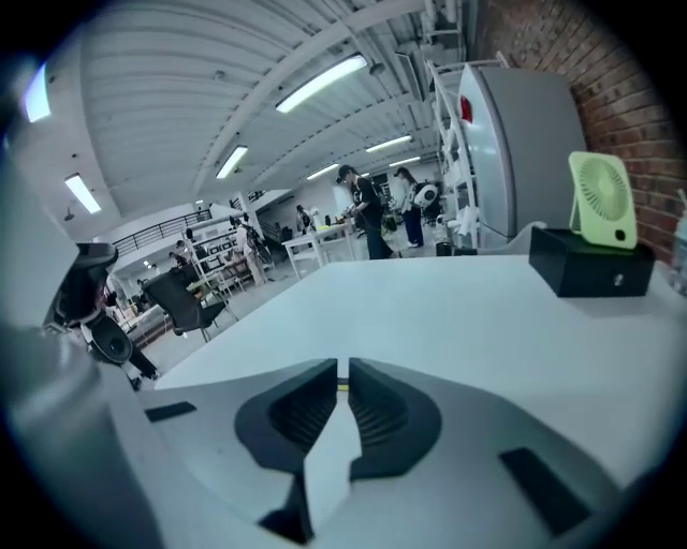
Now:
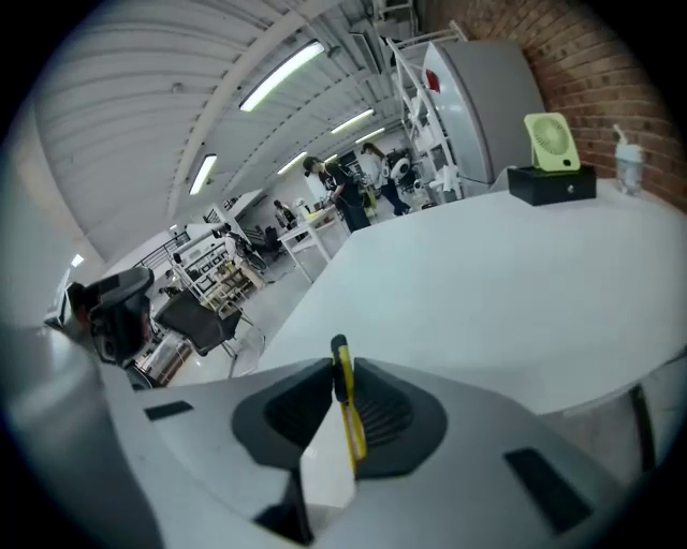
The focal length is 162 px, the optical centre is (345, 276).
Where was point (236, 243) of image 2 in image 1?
[248, 235]
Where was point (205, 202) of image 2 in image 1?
[231, 188]
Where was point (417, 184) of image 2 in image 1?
[439, 219]
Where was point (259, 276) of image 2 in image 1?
[261, 271]
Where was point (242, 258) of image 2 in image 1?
[251, 250]
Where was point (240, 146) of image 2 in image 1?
[276, 144]
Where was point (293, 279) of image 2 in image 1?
[291, 285]
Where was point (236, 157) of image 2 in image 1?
[268, 153]
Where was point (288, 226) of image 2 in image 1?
[303, 231]
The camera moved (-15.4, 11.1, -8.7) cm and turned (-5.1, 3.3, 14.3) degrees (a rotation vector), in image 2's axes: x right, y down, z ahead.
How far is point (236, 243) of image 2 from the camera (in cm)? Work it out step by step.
In image 1: (248, 235)
Lens distortion: too large to triangulate
Depth by eye ≈ 283.2 cm
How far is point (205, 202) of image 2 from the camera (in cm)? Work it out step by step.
In image 1: (231, 188)
Lens distortion: too large to triangulate
Depth by eye ≈ 353.5 cm
